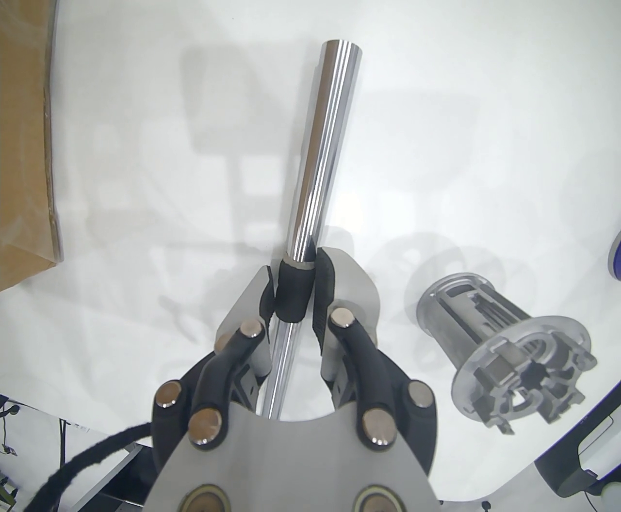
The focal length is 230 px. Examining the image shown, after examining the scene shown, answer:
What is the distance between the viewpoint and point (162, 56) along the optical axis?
0.108 metres

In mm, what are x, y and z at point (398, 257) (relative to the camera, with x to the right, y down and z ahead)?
(59, 0, 135)

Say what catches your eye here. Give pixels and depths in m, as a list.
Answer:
- chrome rod (325, 146): 0.100 m
- black sleeve (291, 301): 0.124 m

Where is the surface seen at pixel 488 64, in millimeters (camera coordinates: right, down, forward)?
(95, -96, 100)

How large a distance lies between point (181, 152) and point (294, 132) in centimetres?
6.2

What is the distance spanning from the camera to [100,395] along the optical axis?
0.190m

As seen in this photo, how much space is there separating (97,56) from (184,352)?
0.184m

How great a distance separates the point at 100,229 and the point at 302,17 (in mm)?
161

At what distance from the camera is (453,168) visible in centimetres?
11.8

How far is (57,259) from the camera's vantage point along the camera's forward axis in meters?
0.150

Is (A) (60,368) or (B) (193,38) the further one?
(A) (60,368)

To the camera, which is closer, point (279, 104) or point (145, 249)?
point (279, 104)

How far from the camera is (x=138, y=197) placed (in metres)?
0.134

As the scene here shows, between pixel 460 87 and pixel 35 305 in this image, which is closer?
pixel 460 87

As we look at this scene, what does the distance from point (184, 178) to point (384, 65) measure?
11.8 cm

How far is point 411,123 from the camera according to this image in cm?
11.2

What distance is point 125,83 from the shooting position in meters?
0.113

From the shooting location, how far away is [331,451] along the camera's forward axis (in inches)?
2.21
